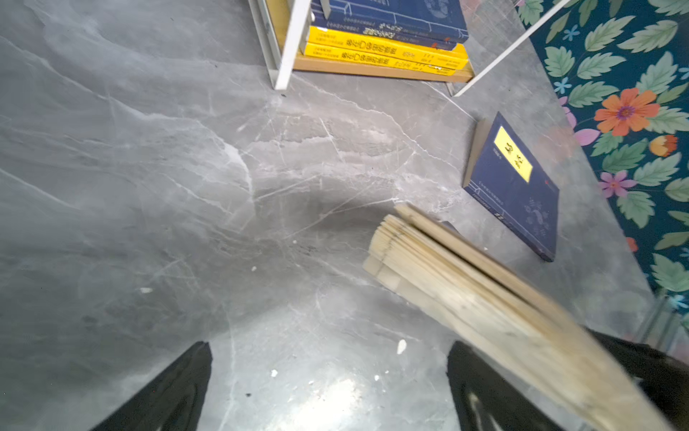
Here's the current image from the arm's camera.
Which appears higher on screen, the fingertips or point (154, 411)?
the fingertips
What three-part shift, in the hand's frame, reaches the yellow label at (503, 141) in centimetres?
26.3 to the right / 2.2 up / 30.4 forward
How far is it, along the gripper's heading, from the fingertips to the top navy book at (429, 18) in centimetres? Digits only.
23.4
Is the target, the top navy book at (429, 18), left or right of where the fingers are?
right
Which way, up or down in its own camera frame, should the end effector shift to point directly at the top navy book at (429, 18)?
up
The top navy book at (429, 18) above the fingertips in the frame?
yes
